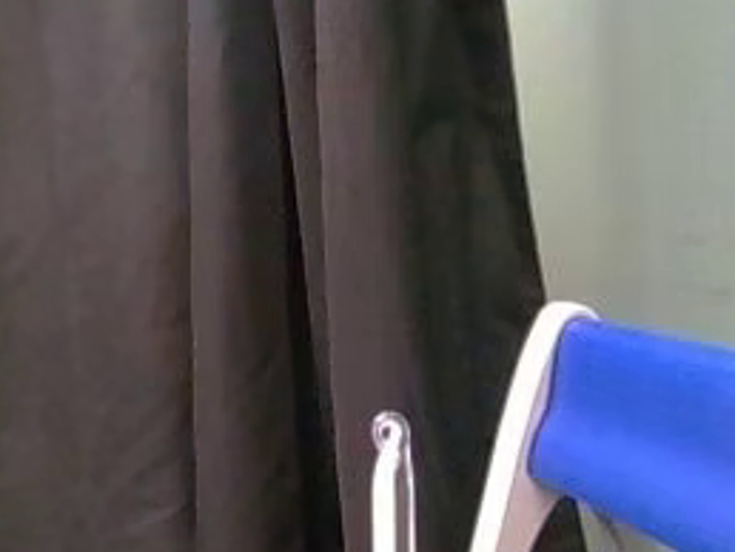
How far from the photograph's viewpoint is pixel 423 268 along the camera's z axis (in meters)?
0.94

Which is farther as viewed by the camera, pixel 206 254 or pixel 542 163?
pixel 542 163

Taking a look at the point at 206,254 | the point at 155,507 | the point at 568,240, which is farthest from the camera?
the point at 568,240

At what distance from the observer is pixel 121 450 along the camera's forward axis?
1101mm

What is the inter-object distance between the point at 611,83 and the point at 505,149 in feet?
0.78

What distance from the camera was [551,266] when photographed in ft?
4.37

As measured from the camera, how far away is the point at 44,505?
1146mm

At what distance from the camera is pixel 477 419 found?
3.226 ft

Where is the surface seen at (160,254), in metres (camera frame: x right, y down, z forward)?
(-0.199, -0.019, 1.087)

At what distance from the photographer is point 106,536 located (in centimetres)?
110.8

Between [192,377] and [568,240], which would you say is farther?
[568,240]

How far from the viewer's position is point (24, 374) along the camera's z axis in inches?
44.98

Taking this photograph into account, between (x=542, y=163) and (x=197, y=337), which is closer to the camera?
(x=197, y=337)

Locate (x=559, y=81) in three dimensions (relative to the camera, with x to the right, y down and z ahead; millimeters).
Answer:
(209, -209, 1285)

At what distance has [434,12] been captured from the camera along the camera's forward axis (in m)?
0.96

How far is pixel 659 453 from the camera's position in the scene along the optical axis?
0.39 m

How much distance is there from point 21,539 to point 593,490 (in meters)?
0.88

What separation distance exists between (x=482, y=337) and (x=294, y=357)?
169 millimetres

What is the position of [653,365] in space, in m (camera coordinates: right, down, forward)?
(0.103, 0.033, 0.407)

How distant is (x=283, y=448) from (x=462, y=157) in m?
0.30

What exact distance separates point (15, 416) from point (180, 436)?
0.643 ft

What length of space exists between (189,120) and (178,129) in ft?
0.23

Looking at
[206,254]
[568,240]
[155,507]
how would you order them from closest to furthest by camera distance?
[206,254] < [155,507] < [568,240]
